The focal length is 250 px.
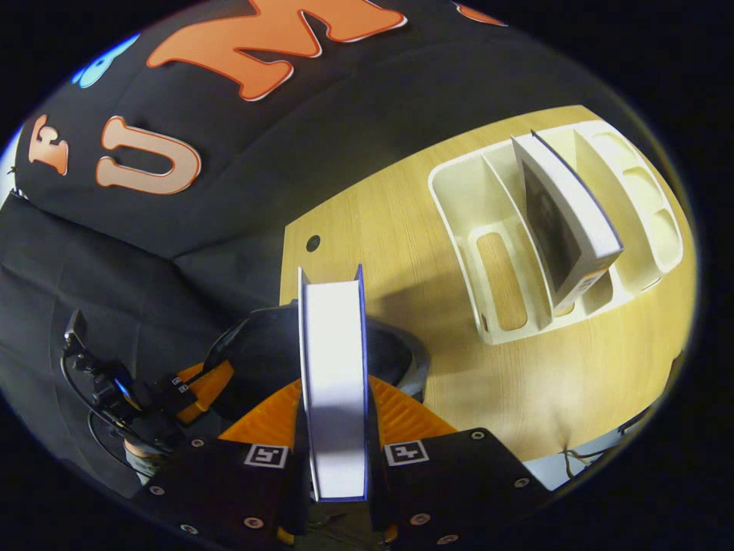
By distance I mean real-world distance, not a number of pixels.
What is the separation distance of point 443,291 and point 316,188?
18.82 inches

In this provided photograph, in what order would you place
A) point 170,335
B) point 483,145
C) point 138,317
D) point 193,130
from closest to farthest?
1. point 193,130
2. point 483,145
3. point 138,317
4. point 170,335

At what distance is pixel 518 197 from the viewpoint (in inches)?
12.95

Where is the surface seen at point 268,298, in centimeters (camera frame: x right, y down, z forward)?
(-44.0, 11.9, 103.8)

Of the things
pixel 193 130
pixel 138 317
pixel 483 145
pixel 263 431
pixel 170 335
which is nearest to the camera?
pixel 263 431

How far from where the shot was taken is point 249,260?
2.832ft

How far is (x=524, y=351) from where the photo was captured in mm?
315

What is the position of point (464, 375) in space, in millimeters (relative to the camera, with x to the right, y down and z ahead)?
(171, 186, 360)

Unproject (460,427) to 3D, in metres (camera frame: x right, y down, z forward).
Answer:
(0.172, 0.285, 0.320)

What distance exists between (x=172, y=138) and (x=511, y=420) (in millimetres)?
890

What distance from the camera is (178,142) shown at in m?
0.345

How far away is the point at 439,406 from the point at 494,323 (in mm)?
186

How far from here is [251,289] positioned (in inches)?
37.99

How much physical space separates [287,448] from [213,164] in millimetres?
644

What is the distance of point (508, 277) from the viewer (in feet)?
1.203

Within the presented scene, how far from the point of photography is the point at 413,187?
56.7cm

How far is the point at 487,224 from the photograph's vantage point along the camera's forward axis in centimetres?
40.6

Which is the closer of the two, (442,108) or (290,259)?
(442,108)

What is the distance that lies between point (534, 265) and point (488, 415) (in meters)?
0.285

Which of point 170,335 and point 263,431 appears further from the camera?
point 170,335

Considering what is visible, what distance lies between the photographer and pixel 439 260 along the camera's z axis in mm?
467

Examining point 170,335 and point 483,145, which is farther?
point 170,335

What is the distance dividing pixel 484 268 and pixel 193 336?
109.6 cm
